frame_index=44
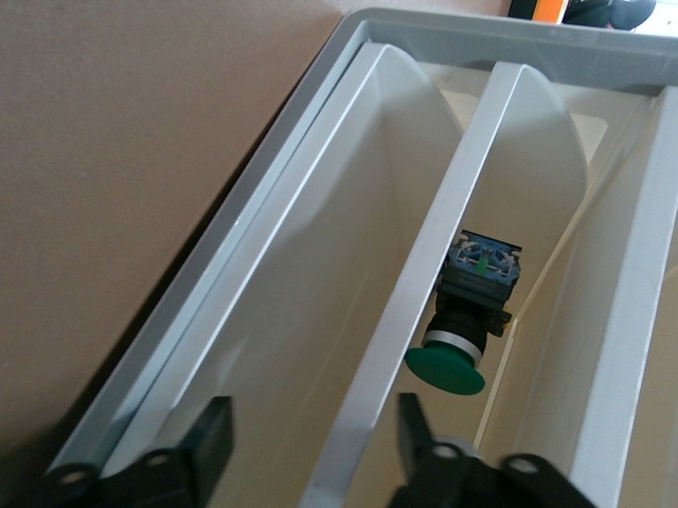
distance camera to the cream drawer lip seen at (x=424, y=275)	147 mm
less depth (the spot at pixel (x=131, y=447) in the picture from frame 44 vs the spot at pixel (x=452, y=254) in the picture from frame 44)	the spot at pixel (x=131, y=447) in the picture from frame 44
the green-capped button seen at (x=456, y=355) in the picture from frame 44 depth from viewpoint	183 mm
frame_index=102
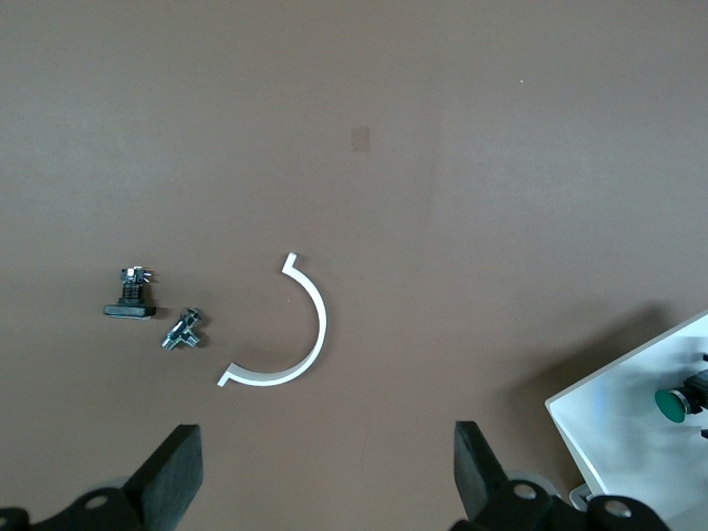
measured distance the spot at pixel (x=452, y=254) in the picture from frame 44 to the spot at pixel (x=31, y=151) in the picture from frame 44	165 mm
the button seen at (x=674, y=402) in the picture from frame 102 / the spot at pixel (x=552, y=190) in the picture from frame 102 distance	288 mm
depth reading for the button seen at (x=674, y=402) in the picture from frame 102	495 mm
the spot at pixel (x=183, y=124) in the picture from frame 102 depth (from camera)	530 mm
